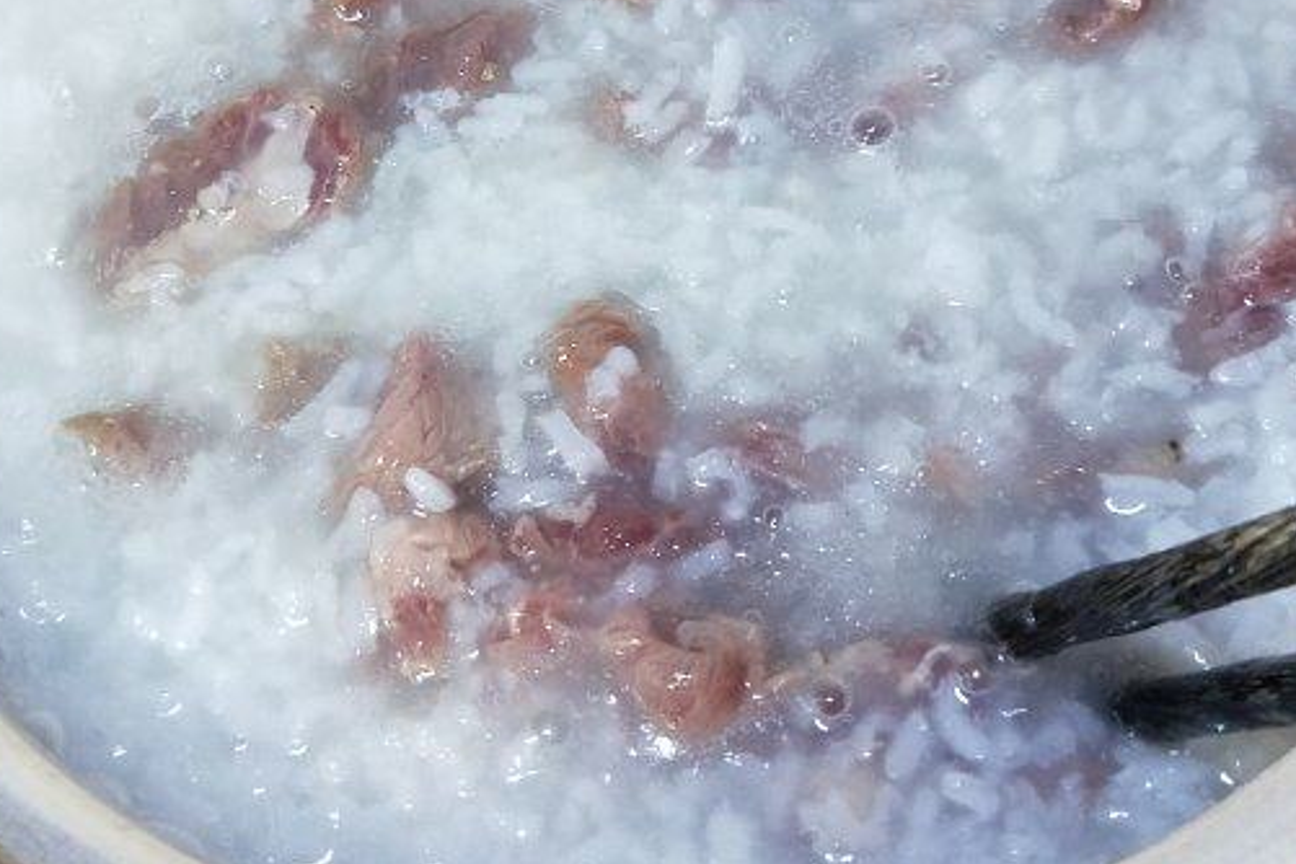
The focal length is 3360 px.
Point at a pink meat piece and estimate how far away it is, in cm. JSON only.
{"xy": [228, 187], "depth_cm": 39.3}
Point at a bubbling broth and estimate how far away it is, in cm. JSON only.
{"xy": [660, 213], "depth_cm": 39.3}
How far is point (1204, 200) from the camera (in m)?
0.39
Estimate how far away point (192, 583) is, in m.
0.37
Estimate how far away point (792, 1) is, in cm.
40.7
